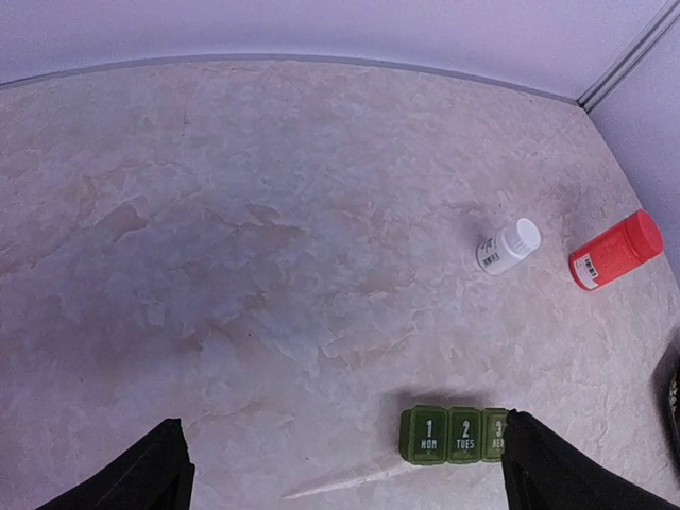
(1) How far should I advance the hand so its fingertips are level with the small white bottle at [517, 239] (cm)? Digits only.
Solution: 20.3
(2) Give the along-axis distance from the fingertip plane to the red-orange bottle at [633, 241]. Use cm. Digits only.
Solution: 20.7
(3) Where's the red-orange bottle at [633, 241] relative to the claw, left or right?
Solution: right
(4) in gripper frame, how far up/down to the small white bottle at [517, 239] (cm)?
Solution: down by 2.8
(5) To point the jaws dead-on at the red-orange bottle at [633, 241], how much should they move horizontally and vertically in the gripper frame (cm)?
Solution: right by 29.1; down by 3.0
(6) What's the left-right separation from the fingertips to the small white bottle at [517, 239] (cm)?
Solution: right by 14.7
